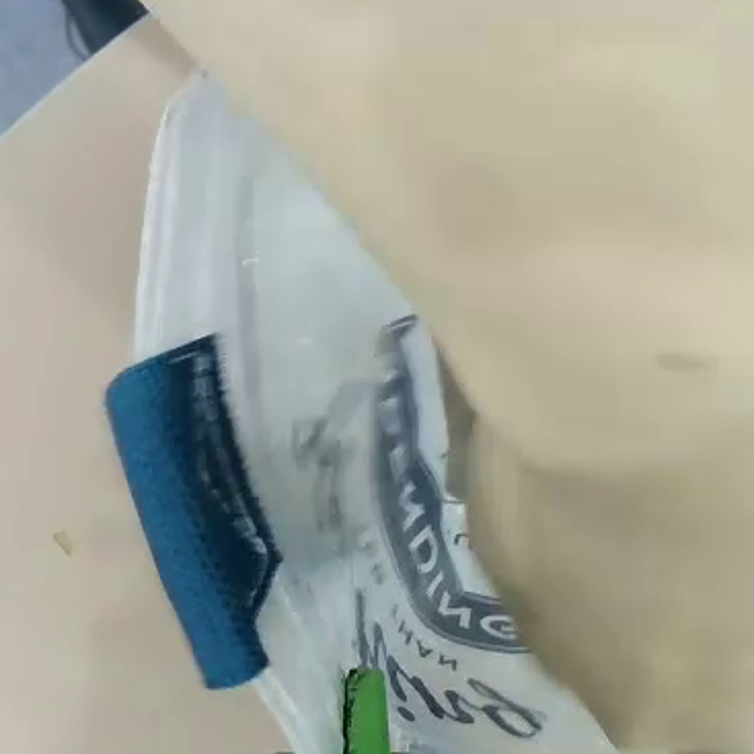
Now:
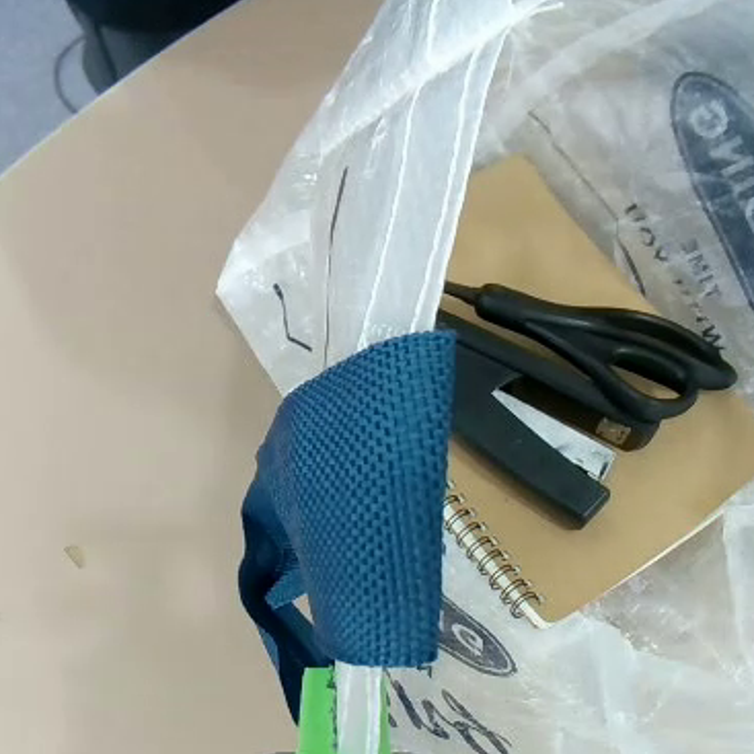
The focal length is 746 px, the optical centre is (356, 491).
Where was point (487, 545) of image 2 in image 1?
moved
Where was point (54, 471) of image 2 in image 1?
[41, 459]
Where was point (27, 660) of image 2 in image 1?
[20, 645]
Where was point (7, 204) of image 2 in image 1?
out of view
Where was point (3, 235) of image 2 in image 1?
out of view
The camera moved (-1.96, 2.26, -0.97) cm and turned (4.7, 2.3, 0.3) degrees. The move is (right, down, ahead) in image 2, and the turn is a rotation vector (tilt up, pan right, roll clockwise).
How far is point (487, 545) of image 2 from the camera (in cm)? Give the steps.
Same point in image 1: it moved, so can't triangulate
Estimated depth ≈ 29.1 cm
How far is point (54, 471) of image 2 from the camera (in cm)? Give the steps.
Same point in image 1: (41, 459)
Lens distortion: too large to triangulate
Estimated depth ≈ 34.6 cm
